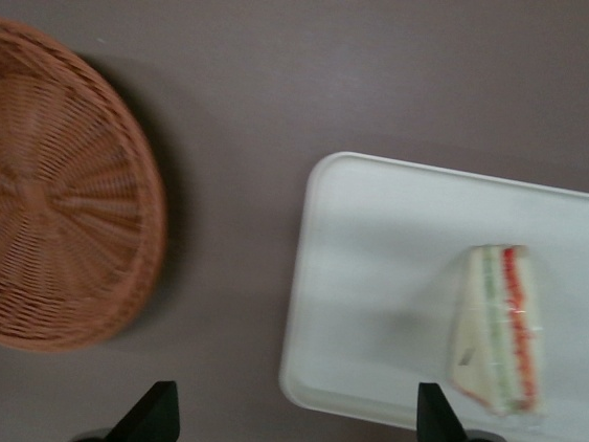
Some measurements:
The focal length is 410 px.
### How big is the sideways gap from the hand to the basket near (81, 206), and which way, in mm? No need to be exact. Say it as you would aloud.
left two hundred thirty millimetres

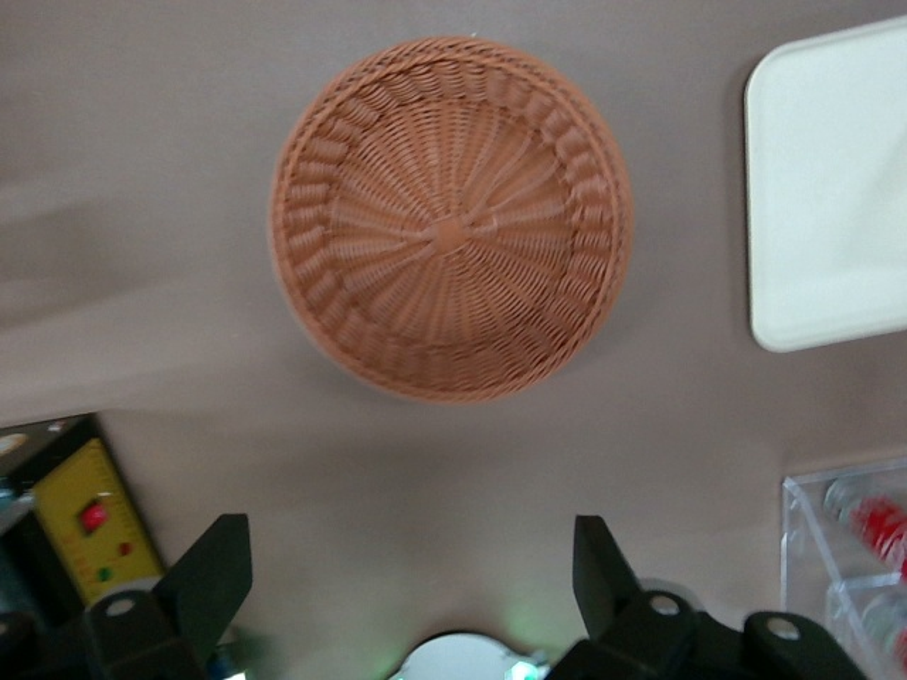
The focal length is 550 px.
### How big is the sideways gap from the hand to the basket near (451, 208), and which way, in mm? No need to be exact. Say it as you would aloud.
right nine millimetres

